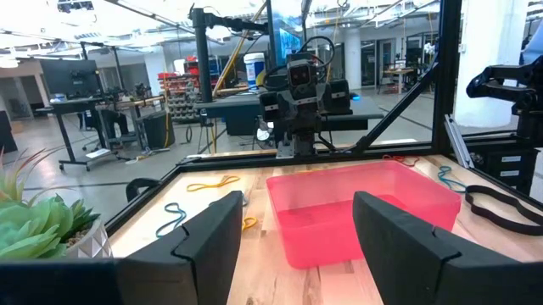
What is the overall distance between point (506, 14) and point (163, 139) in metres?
3.150

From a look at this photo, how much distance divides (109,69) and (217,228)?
3986 mm

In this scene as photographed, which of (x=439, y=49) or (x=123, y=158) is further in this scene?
(x=123, y=158)

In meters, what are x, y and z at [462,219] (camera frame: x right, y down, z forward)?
(0.252, 0.087, 0.363)

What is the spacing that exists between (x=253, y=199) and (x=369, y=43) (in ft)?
10.959

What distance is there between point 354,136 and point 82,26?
374.1 cm

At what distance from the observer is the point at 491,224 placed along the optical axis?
355 millimetres

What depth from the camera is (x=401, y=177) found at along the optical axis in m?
0.446

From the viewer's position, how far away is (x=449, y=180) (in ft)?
1.573

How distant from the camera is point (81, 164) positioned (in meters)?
2.687

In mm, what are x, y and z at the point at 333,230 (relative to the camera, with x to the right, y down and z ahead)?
(66, 83, 304)

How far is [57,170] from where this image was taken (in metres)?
2.634

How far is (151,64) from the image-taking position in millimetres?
3381

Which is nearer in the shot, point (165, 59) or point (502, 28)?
point (502, 28)

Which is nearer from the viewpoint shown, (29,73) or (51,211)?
(51,211)

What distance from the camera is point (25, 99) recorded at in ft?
11.601

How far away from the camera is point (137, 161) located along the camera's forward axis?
264.1 cm

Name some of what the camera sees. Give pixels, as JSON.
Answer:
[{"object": "bin", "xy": [327, 224]}]
